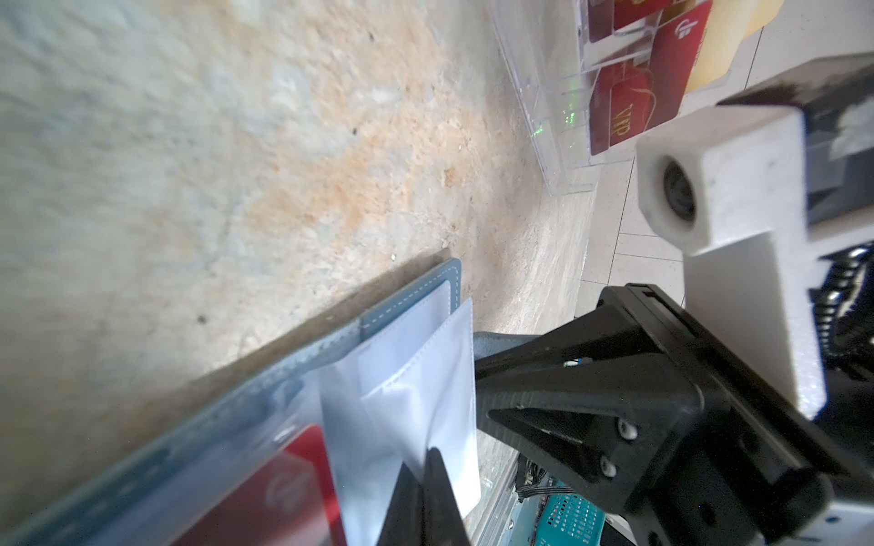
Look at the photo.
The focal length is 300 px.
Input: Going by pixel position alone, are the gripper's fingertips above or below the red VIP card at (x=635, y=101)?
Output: Below.
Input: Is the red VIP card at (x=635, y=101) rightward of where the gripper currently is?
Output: Yes.
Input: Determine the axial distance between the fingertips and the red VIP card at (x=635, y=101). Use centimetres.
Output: 15.7
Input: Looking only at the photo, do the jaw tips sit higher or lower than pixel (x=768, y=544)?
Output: Higher.
